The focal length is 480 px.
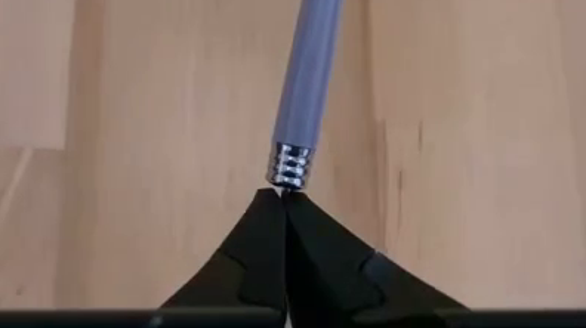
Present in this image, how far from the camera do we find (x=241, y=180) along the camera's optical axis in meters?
0.212

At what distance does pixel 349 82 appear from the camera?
22.4cm

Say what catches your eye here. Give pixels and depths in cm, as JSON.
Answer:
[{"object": "ribbed silver collar", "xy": [289, 166], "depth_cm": 10.4}, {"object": "lilac handle", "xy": [312, 34], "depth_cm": 10.7}]

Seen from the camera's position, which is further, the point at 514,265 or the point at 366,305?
the point at 514,265

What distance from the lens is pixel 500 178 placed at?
229 millimetres

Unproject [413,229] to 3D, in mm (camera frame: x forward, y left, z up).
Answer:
(221, -52, -29)

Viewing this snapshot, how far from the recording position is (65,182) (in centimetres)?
20.1

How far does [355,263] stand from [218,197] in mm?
143

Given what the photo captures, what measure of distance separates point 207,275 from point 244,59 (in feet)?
0.538

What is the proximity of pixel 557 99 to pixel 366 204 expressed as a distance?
105 mm

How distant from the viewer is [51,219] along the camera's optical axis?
0.652 ft

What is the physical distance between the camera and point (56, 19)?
20.7 cm

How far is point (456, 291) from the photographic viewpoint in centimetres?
22.1

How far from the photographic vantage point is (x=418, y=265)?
0.720ft

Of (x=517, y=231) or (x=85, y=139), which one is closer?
(x=85, y=139)

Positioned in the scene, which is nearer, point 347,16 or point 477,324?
point 477,324

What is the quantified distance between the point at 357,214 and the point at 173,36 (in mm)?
116

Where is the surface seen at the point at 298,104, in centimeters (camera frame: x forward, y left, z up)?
(10.5, -0.1, 1.3)
